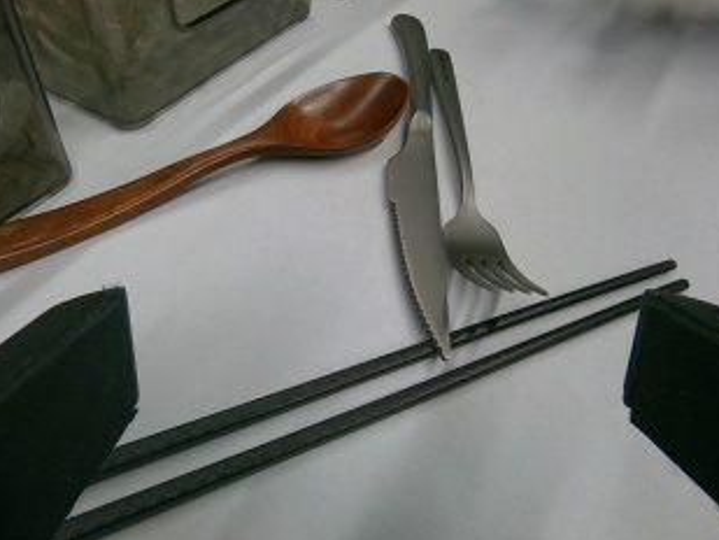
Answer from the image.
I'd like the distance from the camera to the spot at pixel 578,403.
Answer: 16.4 centimetres
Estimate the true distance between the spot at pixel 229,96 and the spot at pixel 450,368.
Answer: 16.5 centimetres
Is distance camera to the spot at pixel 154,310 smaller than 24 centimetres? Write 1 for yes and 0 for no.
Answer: 1
